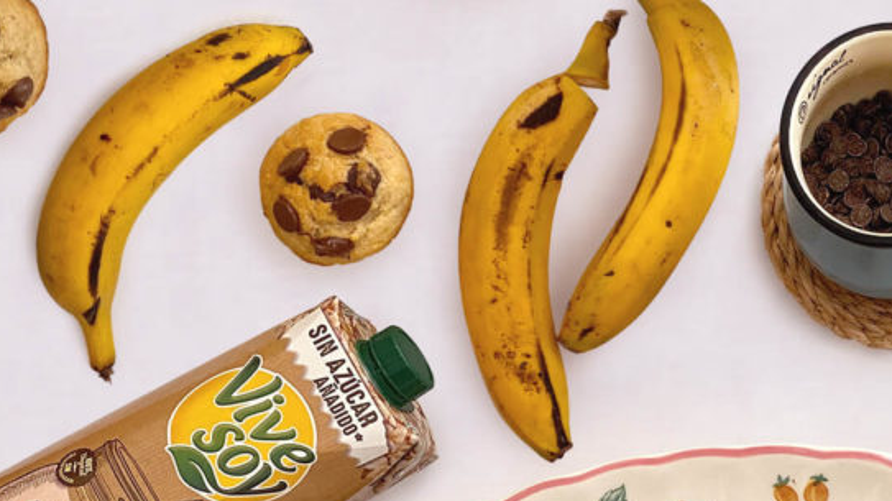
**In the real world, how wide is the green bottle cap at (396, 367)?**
3.1 cm

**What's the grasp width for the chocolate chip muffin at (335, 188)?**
6.6 cm

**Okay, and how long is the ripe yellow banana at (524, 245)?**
17.6 cm

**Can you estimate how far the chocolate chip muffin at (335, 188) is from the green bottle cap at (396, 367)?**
9.3 cm

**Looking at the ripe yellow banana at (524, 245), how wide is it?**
3.9 cm

